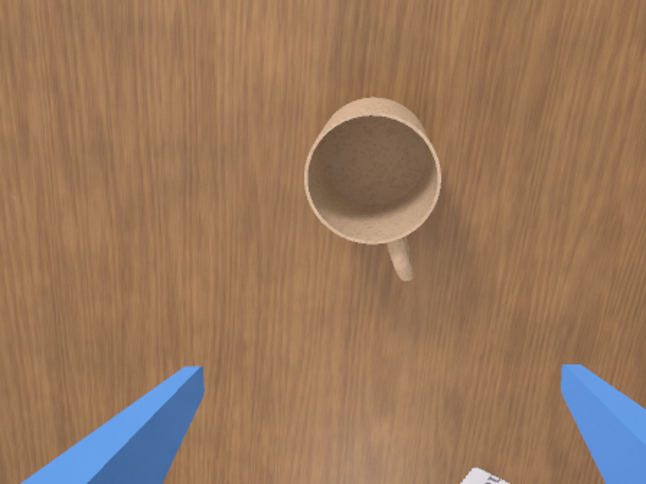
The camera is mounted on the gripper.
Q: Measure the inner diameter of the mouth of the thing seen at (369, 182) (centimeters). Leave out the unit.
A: 7.1
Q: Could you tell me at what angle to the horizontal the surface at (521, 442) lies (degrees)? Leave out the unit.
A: 0
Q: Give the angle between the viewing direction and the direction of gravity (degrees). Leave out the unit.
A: 23
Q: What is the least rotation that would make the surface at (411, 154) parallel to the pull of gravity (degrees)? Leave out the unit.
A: 90
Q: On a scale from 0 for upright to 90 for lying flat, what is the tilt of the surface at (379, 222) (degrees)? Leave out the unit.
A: 1
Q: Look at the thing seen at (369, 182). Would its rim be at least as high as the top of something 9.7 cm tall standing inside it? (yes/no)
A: No.
